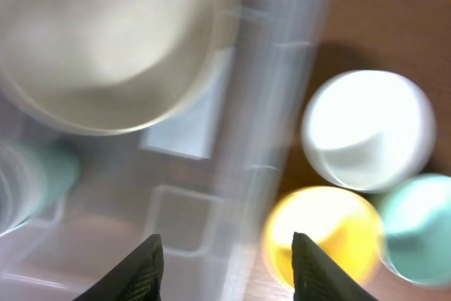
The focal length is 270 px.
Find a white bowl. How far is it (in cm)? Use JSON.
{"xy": [369, 124], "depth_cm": 31.4}
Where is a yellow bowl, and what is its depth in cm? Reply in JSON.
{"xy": [325, 212], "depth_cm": 32.1}
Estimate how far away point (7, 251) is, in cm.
31.2
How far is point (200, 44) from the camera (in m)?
0.248
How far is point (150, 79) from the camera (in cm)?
26.6
